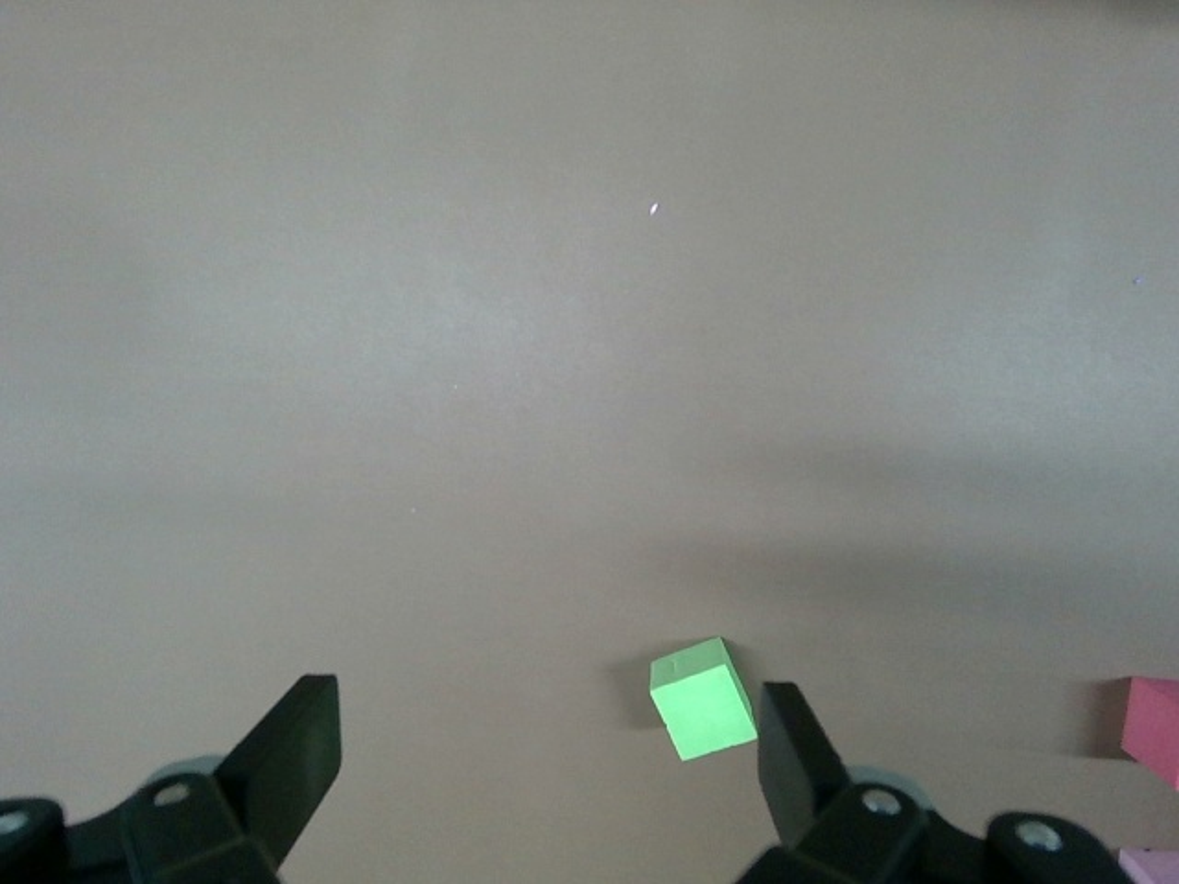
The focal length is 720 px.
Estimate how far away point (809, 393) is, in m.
0.551
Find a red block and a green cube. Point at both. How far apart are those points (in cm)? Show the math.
Red block: at (1152, 713), depth ~ 52.0 cm
Green cube: at (697, 691), depth ~ 51.9 cm
Offset across the image ~ 33.5 cm
Depth offset = 52.0 - 51.9 = 0.1 cm
Distance = sqrt(offset across the image**2 + depth offset**2) = sqrt(33.5**2 + 0.1**2) = 33.5 cm
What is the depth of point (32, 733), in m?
0.632
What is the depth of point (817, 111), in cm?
53.1
